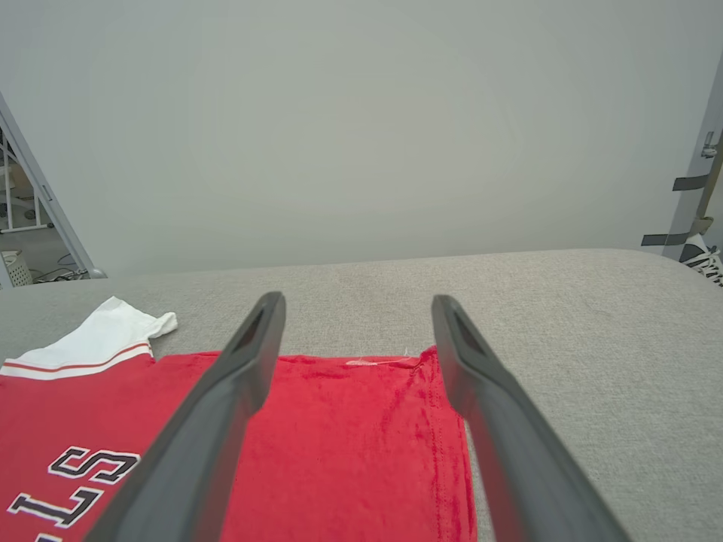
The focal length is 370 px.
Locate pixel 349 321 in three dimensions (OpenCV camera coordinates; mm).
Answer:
(-13, 51, 370)

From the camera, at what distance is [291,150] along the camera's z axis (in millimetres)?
631

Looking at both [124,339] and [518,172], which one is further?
[518,172]

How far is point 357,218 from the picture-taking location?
68.0 centimetres

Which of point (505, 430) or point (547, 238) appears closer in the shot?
point (505, 430)

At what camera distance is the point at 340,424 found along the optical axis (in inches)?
10.36

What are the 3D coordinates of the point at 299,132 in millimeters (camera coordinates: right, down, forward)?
(-105, -233, 613)

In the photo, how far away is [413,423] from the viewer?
0.26 m

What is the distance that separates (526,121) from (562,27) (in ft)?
0.40

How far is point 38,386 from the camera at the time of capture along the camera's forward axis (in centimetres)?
32.5

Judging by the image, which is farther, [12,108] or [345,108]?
[12,108]

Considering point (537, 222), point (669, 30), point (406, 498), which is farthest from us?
point (537, 222)

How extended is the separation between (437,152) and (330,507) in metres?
0.52

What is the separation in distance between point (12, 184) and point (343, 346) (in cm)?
286.1

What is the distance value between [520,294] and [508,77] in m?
0.33

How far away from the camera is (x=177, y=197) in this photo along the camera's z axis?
722 mm

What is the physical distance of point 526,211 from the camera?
0.62 m

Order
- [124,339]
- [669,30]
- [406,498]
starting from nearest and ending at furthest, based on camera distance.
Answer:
[406,498], [124,339], [669,30]

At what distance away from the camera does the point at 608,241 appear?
2.055 feet

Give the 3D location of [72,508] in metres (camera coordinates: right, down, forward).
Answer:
(-0.191, 0.158, 0.227)

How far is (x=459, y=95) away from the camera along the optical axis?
1.788 feet

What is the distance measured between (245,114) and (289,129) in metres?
0.08

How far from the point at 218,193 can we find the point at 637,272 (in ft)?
2.19
